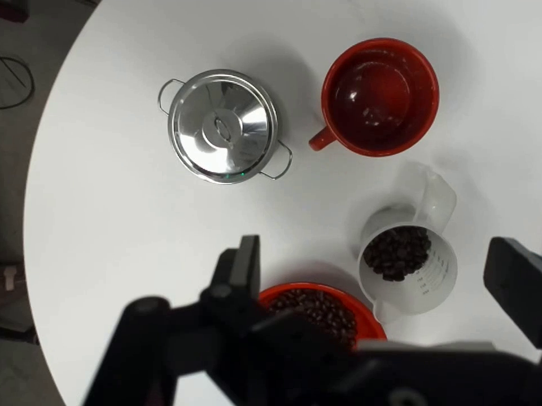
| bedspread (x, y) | Not visible. |
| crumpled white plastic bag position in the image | No crumpled white plastic bag in view. |
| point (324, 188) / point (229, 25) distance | 7.6 in. |
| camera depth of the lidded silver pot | 14.7 in. |
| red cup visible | Yes. |
